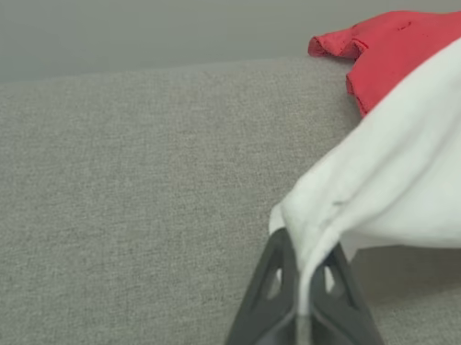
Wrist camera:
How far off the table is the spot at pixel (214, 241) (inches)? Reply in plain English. Its height is 0 in.
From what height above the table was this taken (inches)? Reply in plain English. It's 7 in up.
